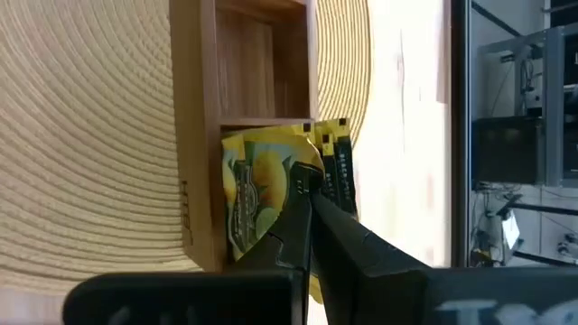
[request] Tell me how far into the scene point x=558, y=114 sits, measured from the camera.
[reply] That's 215.6 centimetres.
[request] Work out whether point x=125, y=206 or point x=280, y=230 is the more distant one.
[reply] The more distant is point x=125, y=206.
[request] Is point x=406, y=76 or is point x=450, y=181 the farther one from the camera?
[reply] Point x=450, y=181 is more distant.
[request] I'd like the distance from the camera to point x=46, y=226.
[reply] 14.7 centimetres.
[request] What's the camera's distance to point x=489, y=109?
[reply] The depth is 265.9 centimetres.
